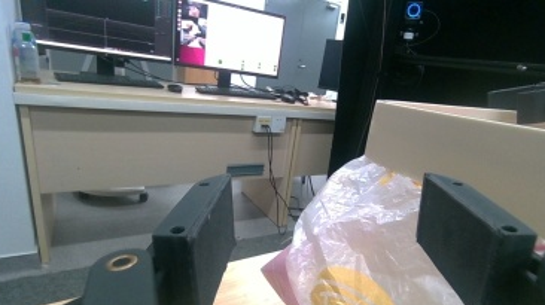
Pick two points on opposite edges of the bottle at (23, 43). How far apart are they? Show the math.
True span ≈ 19.5 cm
Endpoints: (22, 22), (27, 81)
Span in the image = √((27 - 22)² + (81 - 22)²) = 59 px
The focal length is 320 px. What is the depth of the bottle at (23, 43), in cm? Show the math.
Depth = focal length × true span / span in the image = 320 × 19.5 / 59 = 105.8 cm
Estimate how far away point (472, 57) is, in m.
1.238
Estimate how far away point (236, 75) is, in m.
1.940
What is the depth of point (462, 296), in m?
0.078
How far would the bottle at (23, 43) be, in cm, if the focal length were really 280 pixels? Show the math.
Depth = focal length × true span / span in the image = 280 × 19.5 / 59 = 92.5 cm
